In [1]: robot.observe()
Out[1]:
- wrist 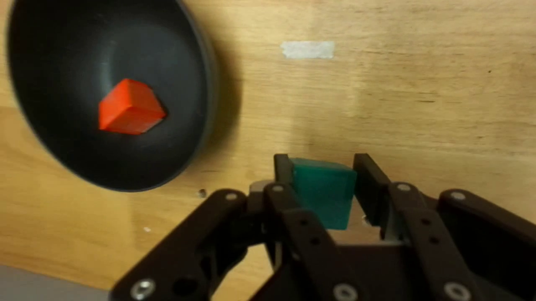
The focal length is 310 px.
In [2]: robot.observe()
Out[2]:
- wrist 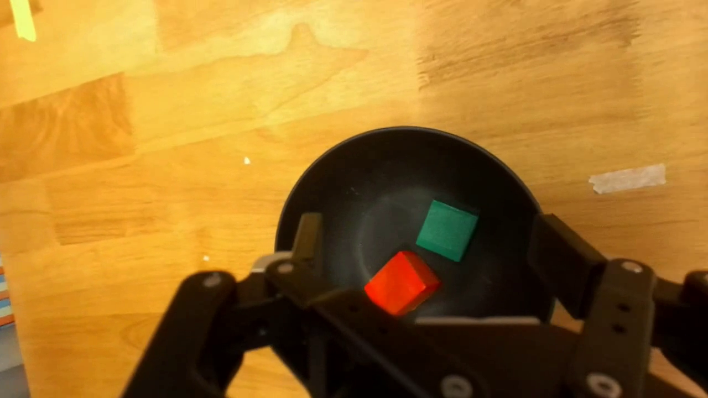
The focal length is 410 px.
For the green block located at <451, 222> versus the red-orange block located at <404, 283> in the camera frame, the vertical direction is up.
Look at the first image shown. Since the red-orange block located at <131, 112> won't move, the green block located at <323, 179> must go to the left in the image to meet it.
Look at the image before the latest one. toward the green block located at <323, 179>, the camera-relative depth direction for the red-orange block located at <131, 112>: closer
